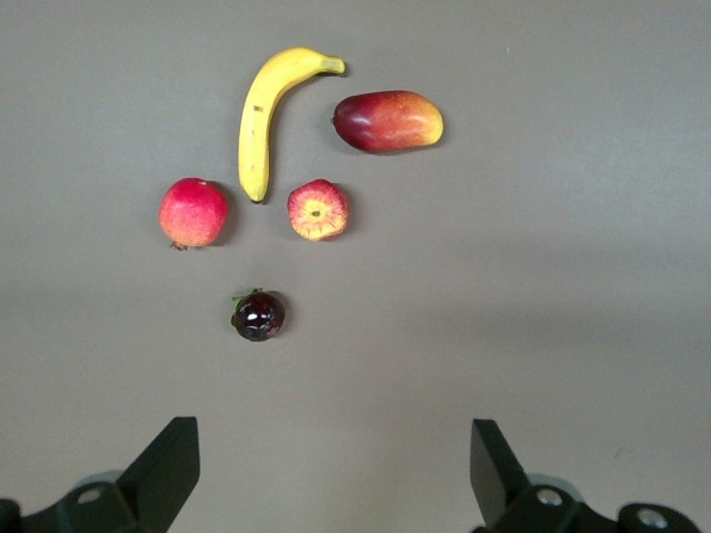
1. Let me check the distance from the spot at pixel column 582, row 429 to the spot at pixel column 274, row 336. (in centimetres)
approx 42.0 cm
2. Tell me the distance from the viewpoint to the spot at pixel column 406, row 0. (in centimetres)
52.9 cm.
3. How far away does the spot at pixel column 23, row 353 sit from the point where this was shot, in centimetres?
Estimated at 62.5 cm.
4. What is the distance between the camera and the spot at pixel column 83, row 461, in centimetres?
About 64.6 cm.
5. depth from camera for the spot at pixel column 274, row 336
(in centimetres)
The depth is 60.1 cm.
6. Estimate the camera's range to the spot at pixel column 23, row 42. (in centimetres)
It's 56.1 cm away.
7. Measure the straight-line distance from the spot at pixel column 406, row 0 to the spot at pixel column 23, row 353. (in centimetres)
That's roughly 66.6 cm.
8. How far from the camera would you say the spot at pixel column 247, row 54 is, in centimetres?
Approximately 54.9 cm.
